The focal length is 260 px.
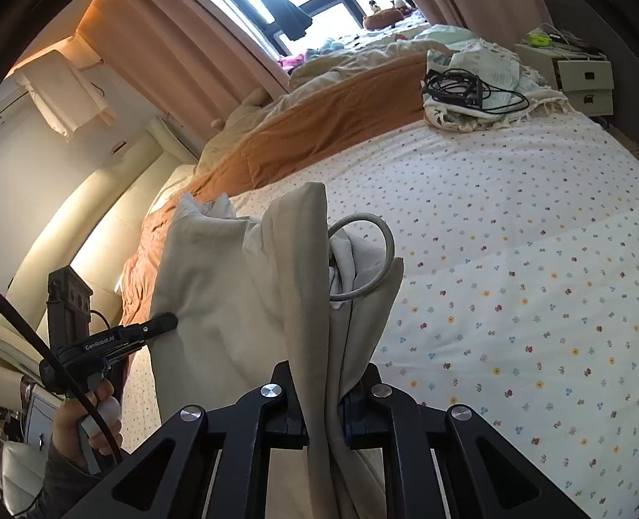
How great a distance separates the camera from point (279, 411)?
0.074 metres

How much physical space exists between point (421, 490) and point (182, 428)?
0.206ft

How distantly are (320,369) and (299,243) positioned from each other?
0.145 ft

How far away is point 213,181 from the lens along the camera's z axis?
2.789ft

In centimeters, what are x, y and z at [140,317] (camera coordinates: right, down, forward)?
(-58.5, 18.1, 71.7)

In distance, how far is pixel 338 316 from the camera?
101mm

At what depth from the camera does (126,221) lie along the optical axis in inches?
44.76

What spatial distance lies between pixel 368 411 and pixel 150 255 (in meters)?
1.015

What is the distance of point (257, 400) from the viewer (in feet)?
0.242

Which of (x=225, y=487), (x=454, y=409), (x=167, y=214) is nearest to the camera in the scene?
(x=225, y=487)

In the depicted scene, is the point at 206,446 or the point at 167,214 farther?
the point at 167,214

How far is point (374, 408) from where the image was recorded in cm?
7.3

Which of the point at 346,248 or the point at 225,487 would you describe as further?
the point at 346,248

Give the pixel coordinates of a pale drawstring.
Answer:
(371,257)

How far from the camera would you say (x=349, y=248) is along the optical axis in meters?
0.119

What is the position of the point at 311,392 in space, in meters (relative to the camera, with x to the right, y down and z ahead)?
(-0.003, 0.043, 0.079)

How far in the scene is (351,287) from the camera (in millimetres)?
111

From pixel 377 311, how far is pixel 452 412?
51 mm
